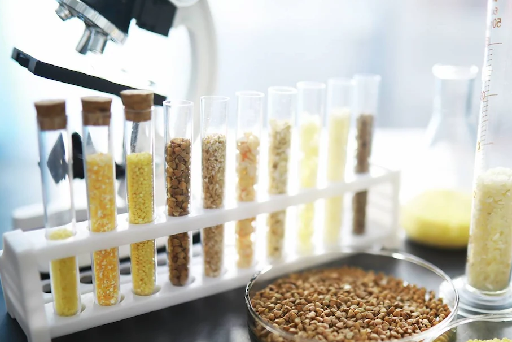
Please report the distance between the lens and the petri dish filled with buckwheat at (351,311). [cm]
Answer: The depth is 43.8 cm.
